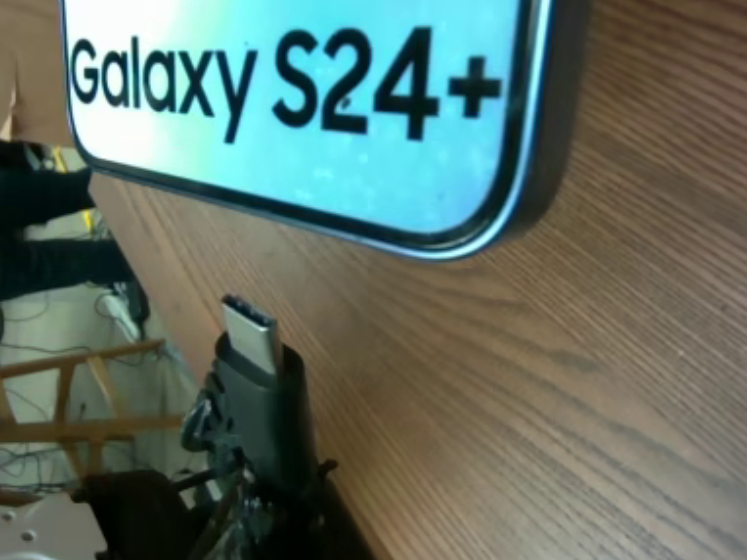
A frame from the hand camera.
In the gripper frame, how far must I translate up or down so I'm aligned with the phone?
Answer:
Up 6.4 centimetres.
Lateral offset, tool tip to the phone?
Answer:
Right 0.3 centimetres.
